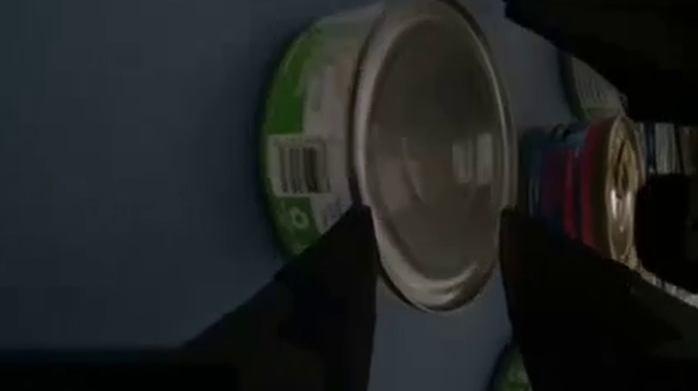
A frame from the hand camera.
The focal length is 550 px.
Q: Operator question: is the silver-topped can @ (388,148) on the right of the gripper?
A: No
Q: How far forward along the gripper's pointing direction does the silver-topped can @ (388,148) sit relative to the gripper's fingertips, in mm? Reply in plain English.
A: The forward distance from the fingertips along the gripper's pointing direction to the silver-topped can @ (388,148) is 34 mm.
